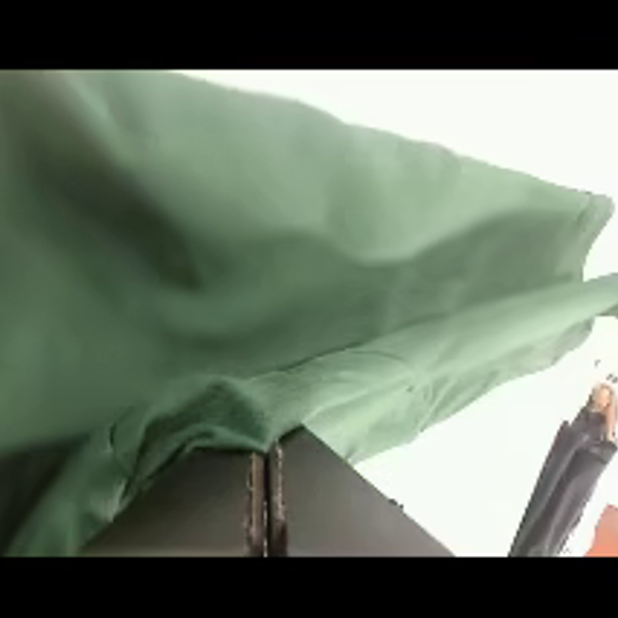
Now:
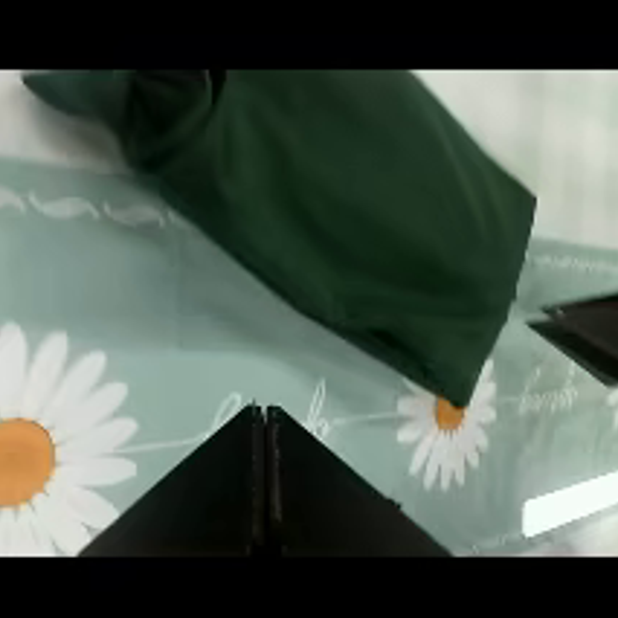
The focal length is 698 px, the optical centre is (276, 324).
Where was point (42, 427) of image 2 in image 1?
out of view
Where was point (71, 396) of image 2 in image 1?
out of view
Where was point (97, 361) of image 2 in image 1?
out of view
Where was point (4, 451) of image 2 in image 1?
out of view
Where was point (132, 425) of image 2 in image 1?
out of view
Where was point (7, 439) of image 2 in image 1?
out of view
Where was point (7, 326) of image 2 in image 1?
out of view
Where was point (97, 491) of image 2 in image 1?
out of view
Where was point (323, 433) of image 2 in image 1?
out of view
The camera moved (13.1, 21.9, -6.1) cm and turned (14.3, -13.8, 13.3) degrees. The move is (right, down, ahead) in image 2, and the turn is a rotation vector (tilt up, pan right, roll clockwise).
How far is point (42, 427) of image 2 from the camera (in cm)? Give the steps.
Same point in image 1: out of view, so can't triangulate
Depth by eye ≈ 30.2 cm
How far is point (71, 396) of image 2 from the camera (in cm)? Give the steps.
Same point in image 1: out of view, so can't triangulate
Depth by eye ≈ 31.0 cm
